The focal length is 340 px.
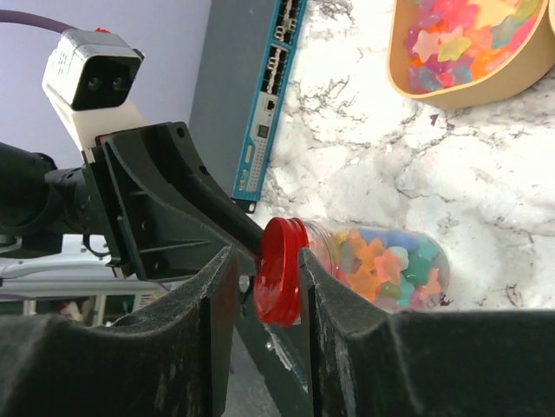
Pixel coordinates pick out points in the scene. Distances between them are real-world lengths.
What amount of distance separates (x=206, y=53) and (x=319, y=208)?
431mm

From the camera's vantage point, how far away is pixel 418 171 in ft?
0.886

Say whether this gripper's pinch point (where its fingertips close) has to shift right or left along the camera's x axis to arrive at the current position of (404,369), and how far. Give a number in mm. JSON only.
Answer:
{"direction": "right", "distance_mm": 20}

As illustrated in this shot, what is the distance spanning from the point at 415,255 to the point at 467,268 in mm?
35

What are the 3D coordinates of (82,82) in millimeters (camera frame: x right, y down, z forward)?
(-113, -74, 193)

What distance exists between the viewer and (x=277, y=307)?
0.595 feet

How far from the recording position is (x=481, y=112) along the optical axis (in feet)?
0.756

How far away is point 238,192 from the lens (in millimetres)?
475

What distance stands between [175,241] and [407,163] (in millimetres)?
192

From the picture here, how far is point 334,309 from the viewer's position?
0.274 ft

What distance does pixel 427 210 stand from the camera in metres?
0.259

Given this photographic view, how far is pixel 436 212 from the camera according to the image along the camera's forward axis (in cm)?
25.3

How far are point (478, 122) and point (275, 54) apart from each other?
0.289 m

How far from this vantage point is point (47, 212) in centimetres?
25.1

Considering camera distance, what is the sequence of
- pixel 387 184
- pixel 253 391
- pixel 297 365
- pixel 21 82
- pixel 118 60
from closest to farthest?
pixel 118 60 → pixel 387 184 → pixel 297 365 → pixel 253 391 → pixel 21 82

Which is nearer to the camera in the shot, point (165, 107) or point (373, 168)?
point (373, 168)

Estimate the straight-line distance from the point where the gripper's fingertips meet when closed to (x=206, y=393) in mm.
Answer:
66

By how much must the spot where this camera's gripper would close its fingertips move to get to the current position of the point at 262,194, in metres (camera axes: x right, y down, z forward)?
(-0.020, -0.044, 0.340)

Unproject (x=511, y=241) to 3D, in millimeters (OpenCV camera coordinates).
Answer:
(143, 19, 208)

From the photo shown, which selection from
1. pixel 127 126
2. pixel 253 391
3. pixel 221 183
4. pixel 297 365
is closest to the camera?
pixel 127 126

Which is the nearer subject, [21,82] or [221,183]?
[221,183]

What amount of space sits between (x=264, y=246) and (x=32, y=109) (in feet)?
2.003

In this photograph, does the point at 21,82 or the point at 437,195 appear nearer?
the point at 437,195

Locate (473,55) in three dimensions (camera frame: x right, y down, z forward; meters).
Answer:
(0.127, -0.102, 0.220)

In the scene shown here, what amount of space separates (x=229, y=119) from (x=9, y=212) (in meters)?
0.327

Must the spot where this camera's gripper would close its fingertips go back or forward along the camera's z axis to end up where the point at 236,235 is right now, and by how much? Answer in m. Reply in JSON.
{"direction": "forward", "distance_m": 0.092}

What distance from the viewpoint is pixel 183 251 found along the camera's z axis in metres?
0.225
